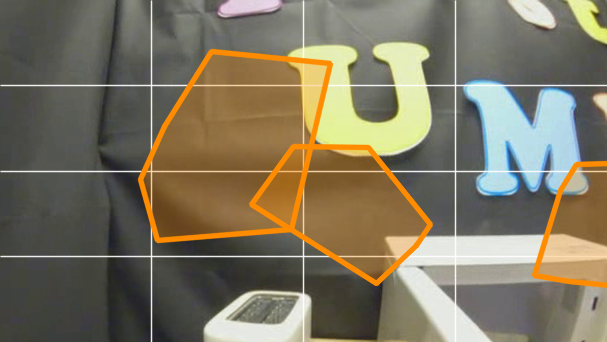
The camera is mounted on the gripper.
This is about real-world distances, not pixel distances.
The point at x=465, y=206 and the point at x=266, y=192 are 19 inches apart.
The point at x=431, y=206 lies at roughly 32 inches from the camera.
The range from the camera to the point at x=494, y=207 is 32 inches.
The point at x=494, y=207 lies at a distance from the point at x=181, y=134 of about 31 inches.
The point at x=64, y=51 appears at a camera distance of 28 inches.
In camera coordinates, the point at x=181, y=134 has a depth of 33 inches.
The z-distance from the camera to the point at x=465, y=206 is 32 inches.
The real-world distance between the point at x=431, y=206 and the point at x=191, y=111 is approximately 25 inches.
